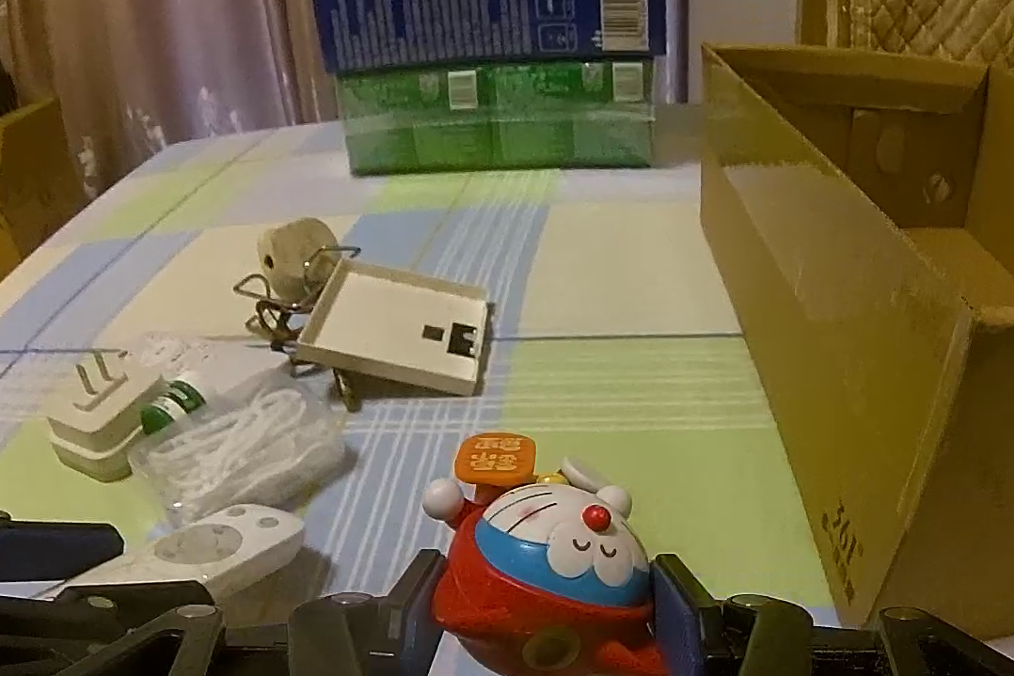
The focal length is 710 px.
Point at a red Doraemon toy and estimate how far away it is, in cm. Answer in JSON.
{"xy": [542, 592], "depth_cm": 11.9}
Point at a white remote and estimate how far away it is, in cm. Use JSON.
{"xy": [239, 545], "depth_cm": 21.2}
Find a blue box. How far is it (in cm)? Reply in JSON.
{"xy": [568, 2], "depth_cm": 46.9}
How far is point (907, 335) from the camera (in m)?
0.16
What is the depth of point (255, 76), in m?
1.45
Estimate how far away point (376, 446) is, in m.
0.31
